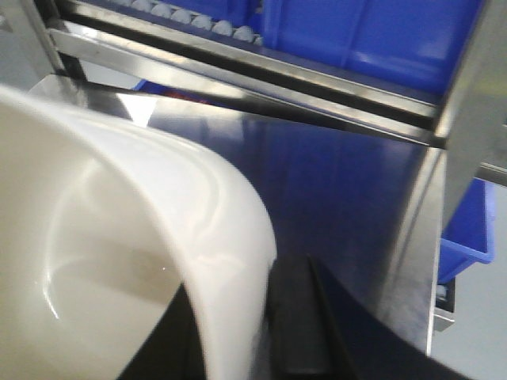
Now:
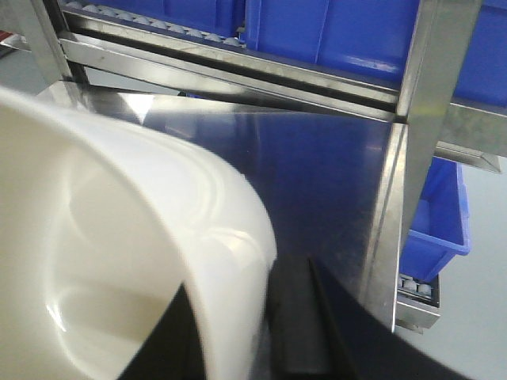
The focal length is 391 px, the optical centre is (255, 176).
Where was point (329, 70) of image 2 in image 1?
[358, 76]
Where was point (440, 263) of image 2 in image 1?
[459, 268]
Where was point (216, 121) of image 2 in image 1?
[226, 135]
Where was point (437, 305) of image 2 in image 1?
[452, 310]
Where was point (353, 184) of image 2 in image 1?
[383, 229]
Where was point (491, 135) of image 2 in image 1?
out of view
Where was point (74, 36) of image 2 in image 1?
[65, 24]
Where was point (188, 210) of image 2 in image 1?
moved
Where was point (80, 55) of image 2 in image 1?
[72, 48]
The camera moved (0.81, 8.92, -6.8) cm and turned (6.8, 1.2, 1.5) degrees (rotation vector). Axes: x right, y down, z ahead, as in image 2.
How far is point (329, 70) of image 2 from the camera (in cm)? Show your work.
Same point in image 1: (358, 76)
Lens distortion: small
Without the rotation = (358, 76) rotated by (-6.8, -1.2, -1.5) degrees = (345, 122)
Disparity in y = 122 − 70 = 52 px
Pixels from centre = 122 − 176 = -54 px
Depth = (focal length × move down − pixels from centre × move ahead) ÷ disparity = (391 × 8.92 − (-54) × (-6.8)) ÷ 52 = (3487.72 − 367.2) ÷ 52 = 3120.52 ÷ 52 = 60.0 cm
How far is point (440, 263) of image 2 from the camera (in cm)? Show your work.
Same point in image 1: (459, 268)
Lens distortion: small
Without the rotation = (459, 268) rotated by (-6.8, -1.2, -1.5) degrees = (459, 312)
Disparity in y = 312 − 263 = 49 px
Pixels from centre = 312 − 176 = 136 px
Depth = (focal length × move down − pixels from centre × move ahead) ÷ disparity = (391 × 8.92 − 136 × (-6.8)) ÷ 49 = (3487.72 − (-924.8)) ÷ 49 = 4412.52 ÷ 49 = 90.1 cm
